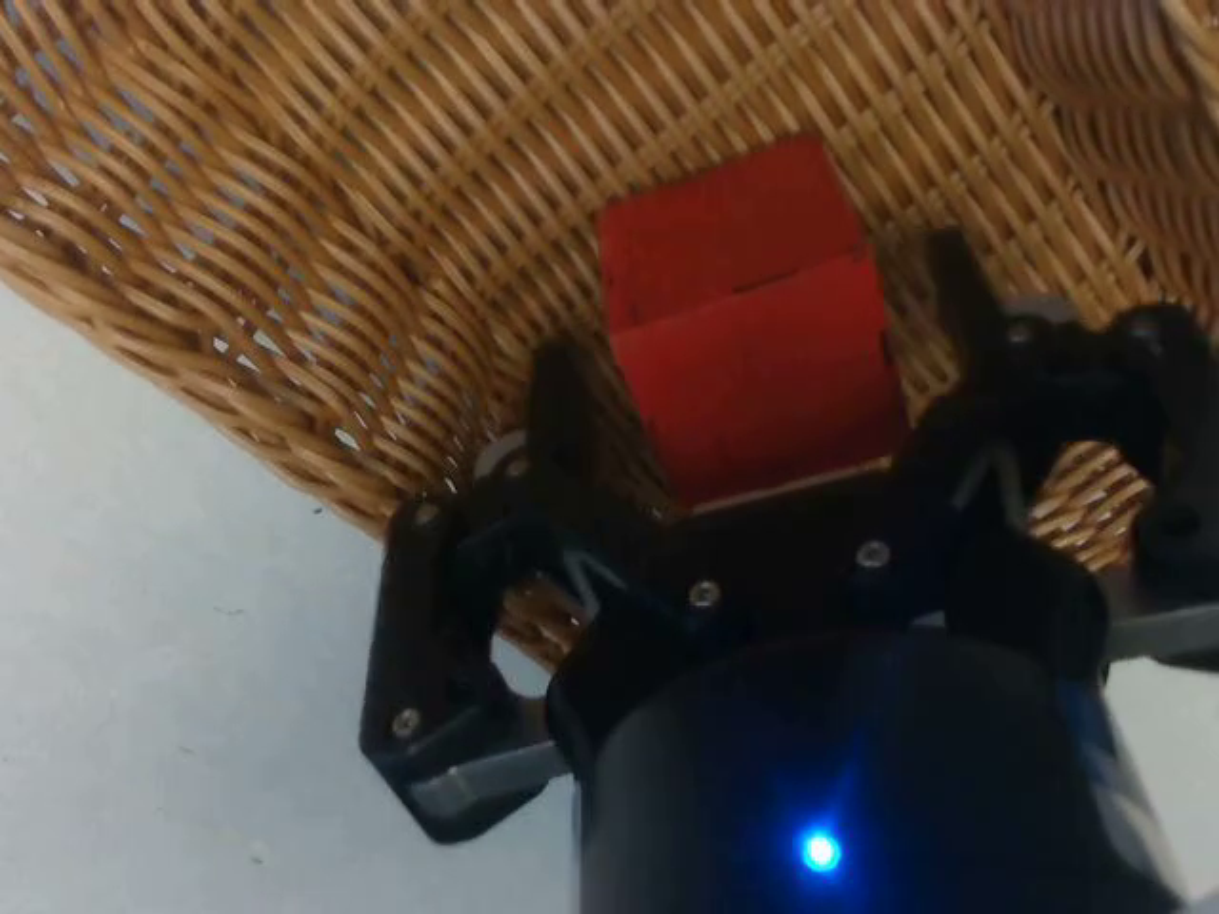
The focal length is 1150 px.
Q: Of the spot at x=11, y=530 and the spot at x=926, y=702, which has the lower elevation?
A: spot at x=11, y=530
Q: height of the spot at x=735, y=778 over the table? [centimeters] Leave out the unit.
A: 18.0
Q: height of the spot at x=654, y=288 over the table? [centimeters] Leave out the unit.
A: 5.3
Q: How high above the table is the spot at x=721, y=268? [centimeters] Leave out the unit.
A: 5.4
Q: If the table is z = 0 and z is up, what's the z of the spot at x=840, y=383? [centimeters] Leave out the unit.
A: 6.7
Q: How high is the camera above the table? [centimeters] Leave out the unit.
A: 24.4
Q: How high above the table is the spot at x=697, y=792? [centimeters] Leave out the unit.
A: 18.0
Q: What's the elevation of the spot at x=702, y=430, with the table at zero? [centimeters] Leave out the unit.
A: 6.7
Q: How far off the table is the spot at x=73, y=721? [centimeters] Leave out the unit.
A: 0.0
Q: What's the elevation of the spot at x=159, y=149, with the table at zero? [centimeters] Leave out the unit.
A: 2.9
